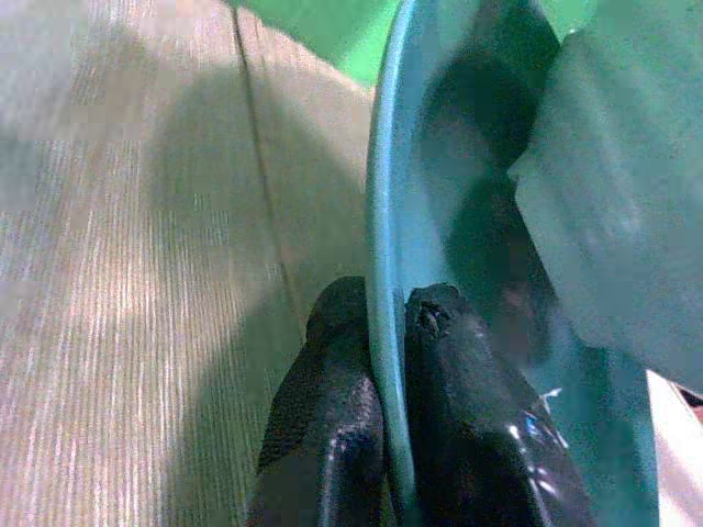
Estimate the camera's range to the point at <197, 369>. I need it in millimetres. No need to be exact. -> 105 millimeters
Distance from camera to the point at <70, 125>: does it exceed 200 millimeters? -> No
Give the depth of the point at <218, 230> relative to the camera. I need it in millimetres. No need to be exact. -> 139 millimeters
Camera-to-point at <104, 212> range, in millimetres? No need to be exact. -> 119 millimeters
What distance separates the point at <182, 456> from the camera, in millimetres? No need to be exact. -> 90 millimeters
